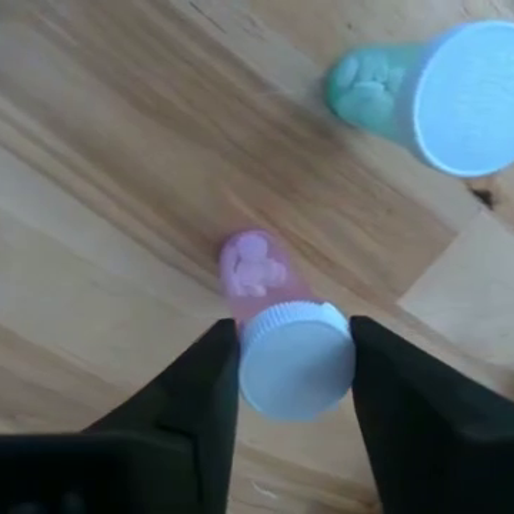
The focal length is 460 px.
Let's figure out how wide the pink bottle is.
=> ~0.9 inches
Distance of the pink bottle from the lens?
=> ~3.8 inches
